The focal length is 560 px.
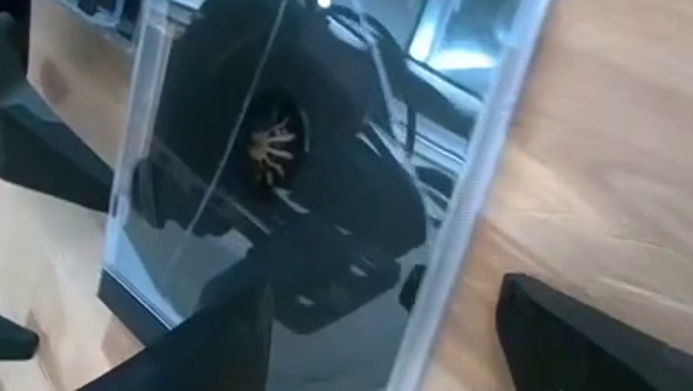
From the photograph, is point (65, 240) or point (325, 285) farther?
point (65, 240)

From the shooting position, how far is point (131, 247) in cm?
17.4

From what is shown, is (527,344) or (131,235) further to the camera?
(131,235)

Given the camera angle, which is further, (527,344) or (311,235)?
(311,235)

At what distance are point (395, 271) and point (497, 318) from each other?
22 millimetres

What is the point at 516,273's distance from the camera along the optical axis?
0.100 m

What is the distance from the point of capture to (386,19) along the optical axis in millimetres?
113

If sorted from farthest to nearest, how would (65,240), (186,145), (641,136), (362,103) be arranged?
(65,240)
(186,145)
(362,103)
(641,136)

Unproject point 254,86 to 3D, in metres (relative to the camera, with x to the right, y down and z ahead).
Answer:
(-0.023, -0.027, 0.138)

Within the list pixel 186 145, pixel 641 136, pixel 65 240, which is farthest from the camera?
pixel 65 240

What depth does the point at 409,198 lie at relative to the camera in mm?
110

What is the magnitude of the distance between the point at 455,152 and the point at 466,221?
0.042 ft

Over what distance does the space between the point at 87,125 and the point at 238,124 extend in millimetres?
92

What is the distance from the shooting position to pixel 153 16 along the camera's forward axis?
0.535 feet

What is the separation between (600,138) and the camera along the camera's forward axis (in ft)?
0.293

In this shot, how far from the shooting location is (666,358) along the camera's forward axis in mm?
70

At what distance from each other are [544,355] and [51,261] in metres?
0.205

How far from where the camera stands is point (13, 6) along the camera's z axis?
0.682 feet

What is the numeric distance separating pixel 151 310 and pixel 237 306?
92 millimetres

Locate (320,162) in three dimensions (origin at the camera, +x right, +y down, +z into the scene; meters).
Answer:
(-0.006, -0.007, 0.125)

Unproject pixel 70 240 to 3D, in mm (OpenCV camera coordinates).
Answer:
(-107, 18, 216)

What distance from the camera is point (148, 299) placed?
6.68 inches
